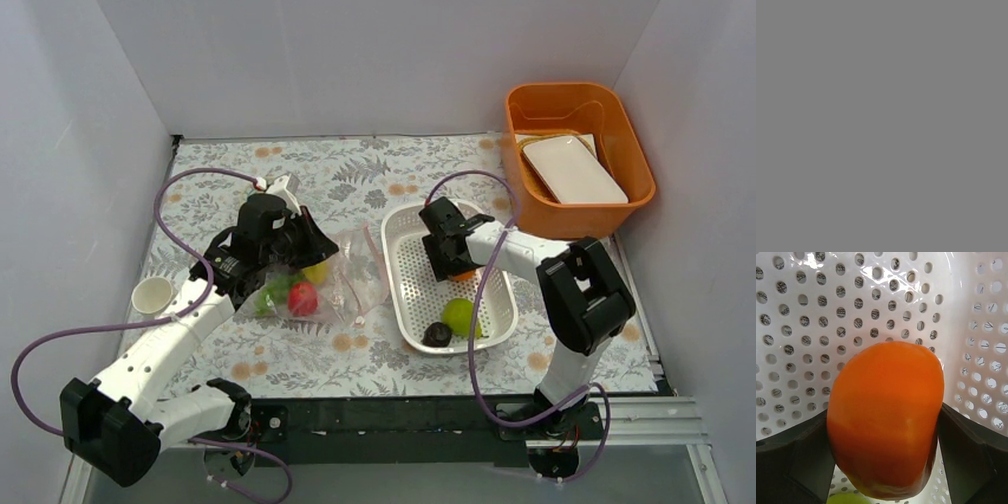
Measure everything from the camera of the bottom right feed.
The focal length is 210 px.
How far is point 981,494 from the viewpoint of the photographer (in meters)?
0.072

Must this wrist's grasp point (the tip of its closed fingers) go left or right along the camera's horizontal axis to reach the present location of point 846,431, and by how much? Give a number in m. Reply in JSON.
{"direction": "left", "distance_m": 0.023}

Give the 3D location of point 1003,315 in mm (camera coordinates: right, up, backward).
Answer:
(68, 35, -112)

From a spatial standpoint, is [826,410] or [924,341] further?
[924,341]

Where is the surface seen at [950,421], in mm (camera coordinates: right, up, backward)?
(37, -23, -108)

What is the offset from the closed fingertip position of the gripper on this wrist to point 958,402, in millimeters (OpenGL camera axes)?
(53, 2, -6)

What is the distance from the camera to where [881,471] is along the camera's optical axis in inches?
3.92

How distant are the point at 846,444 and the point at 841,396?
0.078ft

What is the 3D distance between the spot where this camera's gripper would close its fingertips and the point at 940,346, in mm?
58

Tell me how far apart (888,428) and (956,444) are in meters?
0.035

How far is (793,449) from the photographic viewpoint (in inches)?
2.94

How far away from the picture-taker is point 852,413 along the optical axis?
0.100 m

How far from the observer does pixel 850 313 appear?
0.129 metres

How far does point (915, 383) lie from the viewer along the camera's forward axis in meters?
0.105

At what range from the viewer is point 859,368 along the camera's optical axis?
0.108m

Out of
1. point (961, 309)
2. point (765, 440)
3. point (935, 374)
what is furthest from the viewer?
point (961, 309)

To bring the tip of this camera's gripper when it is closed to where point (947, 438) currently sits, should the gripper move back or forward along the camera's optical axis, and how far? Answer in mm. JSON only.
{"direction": "back", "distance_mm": 33}

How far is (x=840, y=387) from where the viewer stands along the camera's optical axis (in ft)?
0.354

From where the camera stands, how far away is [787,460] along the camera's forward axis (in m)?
0.070

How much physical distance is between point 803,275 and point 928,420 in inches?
4.12

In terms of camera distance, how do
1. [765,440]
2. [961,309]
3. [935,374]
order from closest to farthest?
[765,440] < [935,374] < [961,309]

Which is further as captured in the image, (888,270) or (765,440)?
(888,270)

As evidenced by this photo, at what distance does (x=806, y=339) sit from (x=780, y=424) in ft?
0.214

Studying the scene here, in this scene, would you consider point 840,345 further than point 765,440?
Yes

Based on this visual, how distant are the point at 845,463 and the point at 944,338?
0.105 meters

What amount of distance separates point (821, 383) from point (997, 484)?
0.382 ft

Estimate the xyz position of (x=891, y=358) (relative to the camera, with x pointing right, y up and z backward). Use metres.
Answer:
(0.005, 0.010, -0.107)
